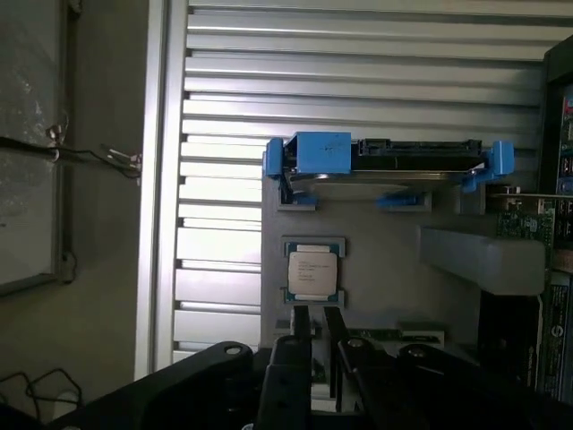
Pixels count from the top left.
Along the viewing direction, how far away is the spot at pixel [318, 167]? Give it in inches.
6.6 inches

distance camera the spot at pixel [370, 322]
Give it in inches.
12.6 inches

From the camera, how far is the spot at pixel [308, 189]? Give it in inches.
9.1 inches

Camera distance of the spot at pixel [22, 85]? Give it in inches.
38.9 inches

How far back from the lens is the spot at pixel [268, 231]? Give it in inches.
12.7 inches

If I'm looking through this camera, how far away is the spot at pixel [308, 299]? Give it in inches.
12.2 inches

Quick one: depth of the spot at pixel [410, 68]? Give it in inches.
12.6 inches

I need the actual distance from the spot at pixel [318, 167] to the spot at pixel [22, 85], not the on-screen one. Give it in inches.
46.3 inches

